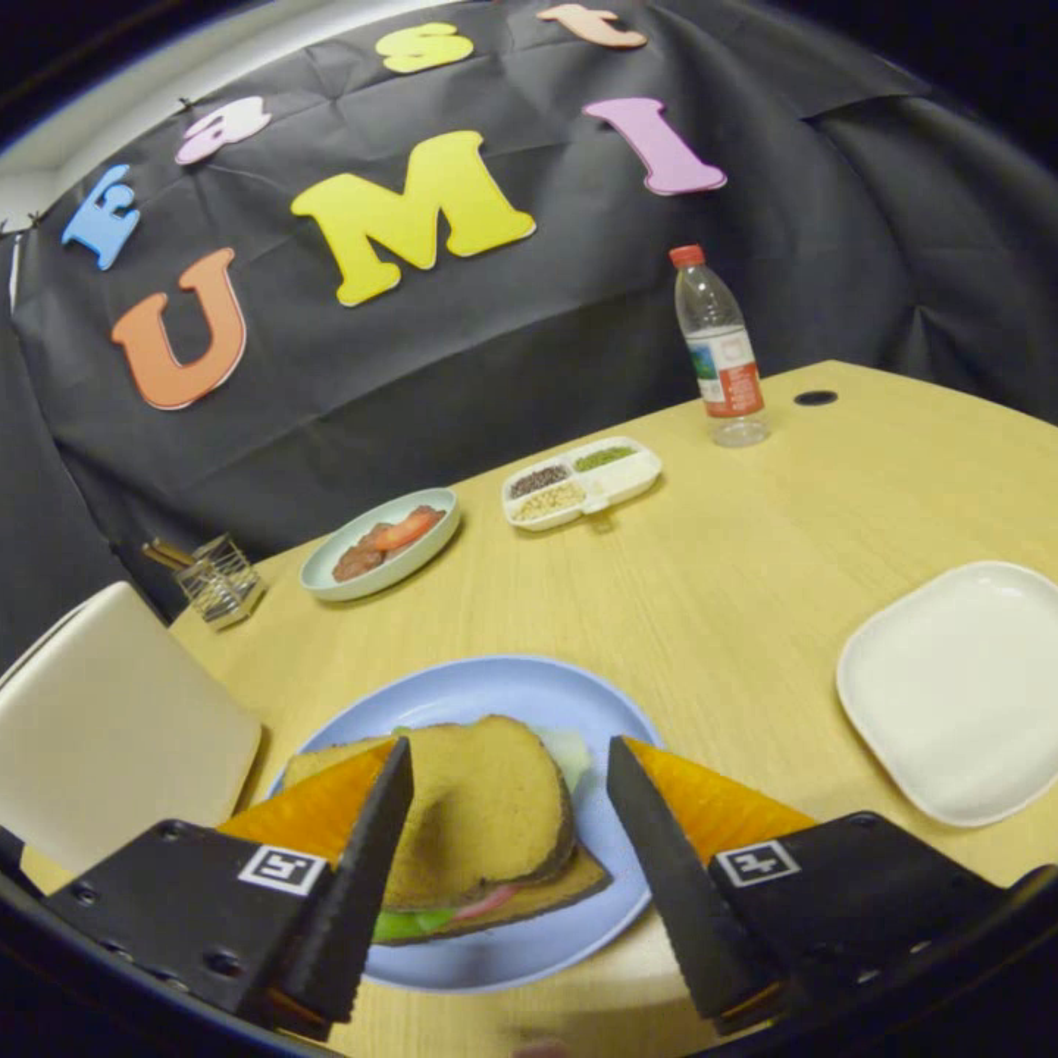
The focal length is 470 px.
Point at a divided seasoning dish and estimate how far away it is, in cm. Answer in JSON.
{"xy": [603, 472], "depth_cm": 47.2}
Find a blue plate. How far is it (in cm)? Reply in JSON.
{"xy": [544, 692], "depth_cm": 22.5}
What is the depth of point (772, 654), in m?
0.203
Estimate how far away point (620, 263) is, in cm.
63.8
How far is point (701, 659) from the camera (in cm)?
22.1
